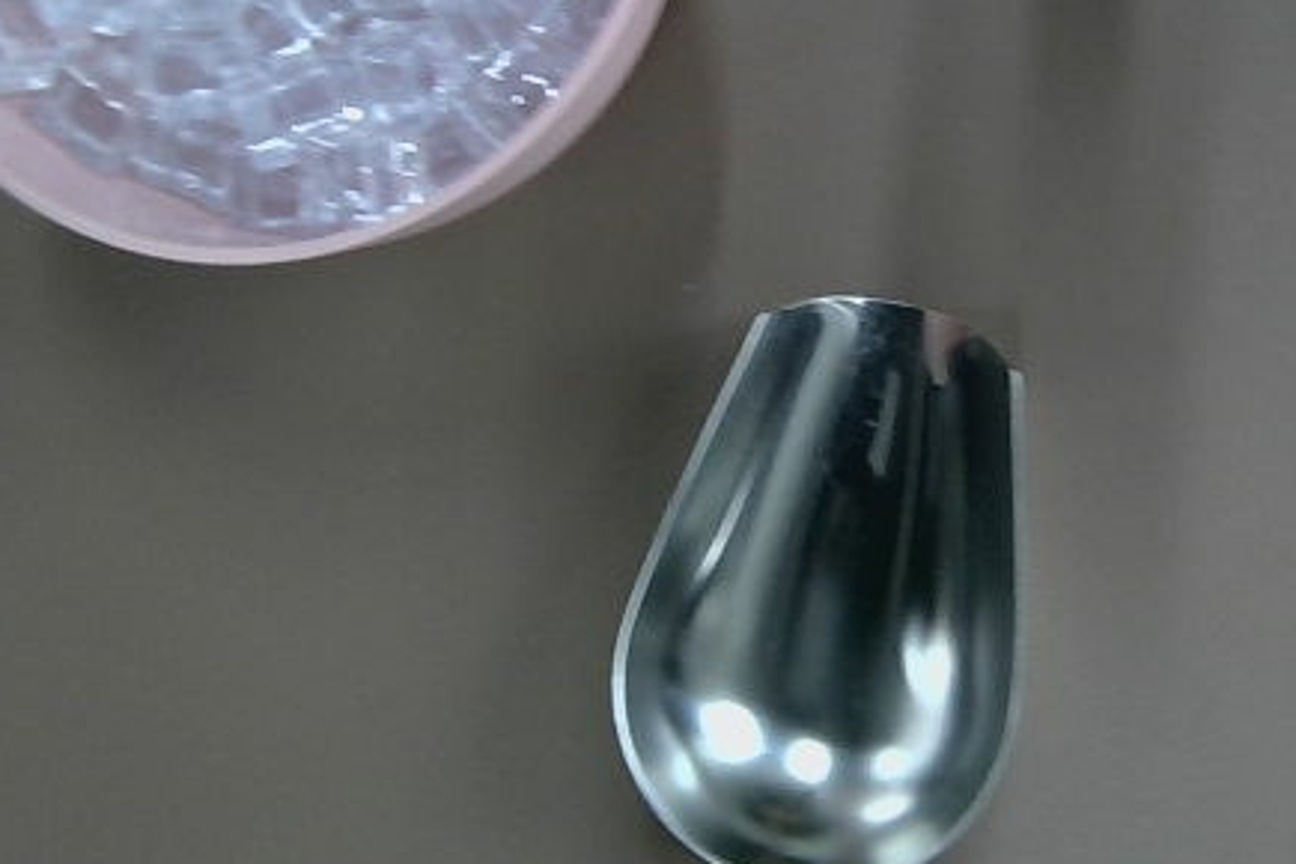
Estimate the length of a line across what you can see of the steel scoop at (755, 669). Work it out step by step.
Actual size ≈ 9.6 cm
Edge pixels: (615, 666), (1014, 675)
Size in pixels = √((1014 - 615)² + (675 - 666)²) = 399 px
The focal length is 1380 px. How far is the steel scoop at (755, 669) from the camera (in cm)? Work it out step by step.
Distance = focal length × actual size / size in pixels = 1380 × 9.6 / 399 = 33.2 cm
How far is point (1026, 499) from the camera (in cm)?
36.2
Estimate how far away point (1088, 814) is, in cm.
35.4
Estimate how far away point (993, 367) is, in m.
0.352
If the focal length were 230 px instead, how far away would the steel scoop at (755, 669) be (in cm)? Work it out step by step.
Distance = focal length × actual size / size in pixels = 230 × 9.6 / 399 = 5.5 cm
